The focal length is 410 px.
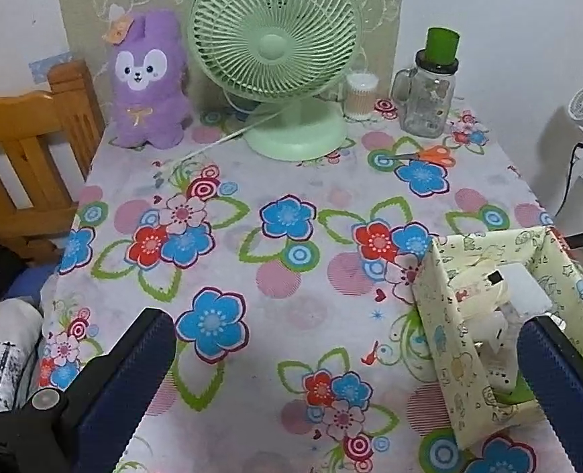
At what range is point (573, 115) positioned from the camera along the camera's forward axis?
2.295 feet

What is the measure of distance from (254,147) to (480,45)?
488mm

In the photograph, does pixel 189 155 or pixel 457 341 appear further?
pixel 189 155

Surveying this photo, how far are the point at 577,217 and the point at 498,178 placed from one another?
92.1 centimetres

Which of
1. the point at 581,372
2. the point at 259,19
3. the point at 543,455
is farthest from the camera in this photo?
the point at 259,19

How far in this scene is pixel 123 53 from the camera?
571 mm

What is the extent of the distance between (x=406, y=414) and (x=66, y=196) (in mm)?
790

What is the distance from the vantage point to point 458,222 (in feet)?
1.77

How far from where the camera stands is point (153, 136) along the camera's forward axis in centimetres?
63.9

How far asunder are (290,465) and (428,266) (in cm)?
24.2

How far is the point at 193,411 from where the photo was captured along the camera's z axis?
385 mm

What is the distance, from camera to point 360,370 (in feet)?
1.35

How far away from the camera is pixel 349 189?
58.8cm

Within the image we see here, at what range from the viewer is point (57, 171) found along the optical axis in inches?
30.38

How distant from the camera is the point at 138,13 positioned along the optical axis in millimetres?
572

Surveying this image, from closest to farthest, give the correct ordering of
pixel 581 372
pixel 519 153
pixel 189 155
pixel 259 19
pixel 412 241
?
pixel 581 372, pixel 259 19, pixel 412 241, pixel 189 155, pixel 519 153

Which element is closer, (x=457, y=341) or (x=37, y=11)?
(x=457, y=341)

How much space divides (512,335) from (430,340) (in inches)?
3.54

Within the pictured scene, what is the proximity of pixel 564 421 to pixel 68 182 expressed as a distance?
36.30 inches

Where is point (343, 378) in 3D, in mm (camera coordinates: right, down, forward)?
(51, 148, 408)

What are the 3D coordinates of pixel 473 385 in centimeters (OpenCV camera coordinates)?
(14.7, 12.8, 30.4)

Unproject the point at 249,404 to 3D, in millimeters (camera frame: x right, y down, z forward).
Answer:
(-45, 170, 391)
